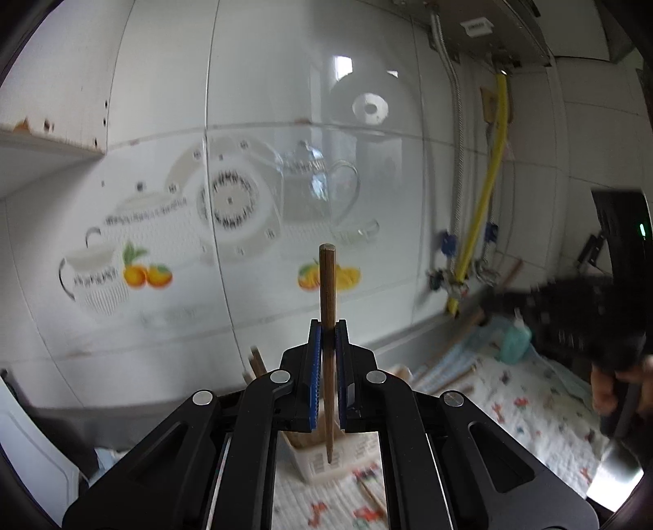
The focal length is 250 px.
**Does the surface at <482, 274> lie farther from the camera than the surface at <386, 52>? Yes or no?**
Yes.

**How much distance separates the camera from the surface at <264, 170>, in centimeters?**
Approximately 27.2 centimeters.

**Determine whether the surface at <194, 252> or the surface at <486, 324> is closer to the camera.**
The surface at <194, 252>.

**Work out how far the surface at <338, 155> is from the surface at <194, 252>. Use centimeters.**
Approximately 21.6 centimeters.

